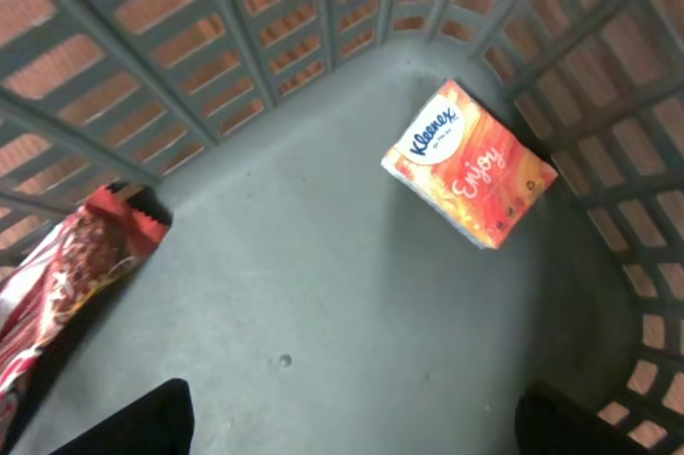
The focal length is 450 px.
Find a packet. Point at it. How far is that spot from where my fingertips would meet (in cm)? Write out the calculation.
Where the fingertips would meet: pixel (348, 404), depth ≈ 9.5 cm
Packet: pixel (457, 158), depth ≈ 21.8 cm
Forward = object depth − fingertip depth = 21.8 − 9.5 = 12.3 cm
Right of the fingertips ≈ 5.2 cm
Down from the fingertips ≈ -7.7 cm
Straight-line distance = √(forward² + right² + down²) = √(12.3² + 5.2² + (-7.7)²) = 15.4 cm
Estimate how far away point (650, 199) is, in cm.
19.3
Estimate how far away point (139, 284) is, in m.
0.238
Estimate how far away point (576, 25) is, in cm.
17.2
